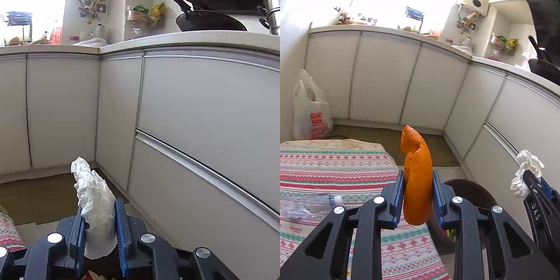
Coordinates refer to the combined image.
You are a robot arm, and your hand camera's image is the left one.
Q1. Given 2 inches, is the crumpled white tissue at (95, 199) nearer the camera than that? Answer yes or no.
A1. No

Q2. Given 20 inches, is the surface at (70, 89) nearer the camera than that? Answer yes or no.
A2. No

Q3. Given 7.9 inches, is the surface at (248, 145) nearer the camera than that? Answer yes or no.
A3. No

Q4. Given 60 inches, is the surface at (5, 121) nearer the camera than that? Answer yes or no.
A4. Yes

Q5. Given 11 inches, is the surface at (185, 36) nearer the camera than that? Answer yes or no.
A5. No

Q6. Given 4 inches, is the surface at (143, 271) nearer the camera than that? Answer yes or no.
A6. Yes

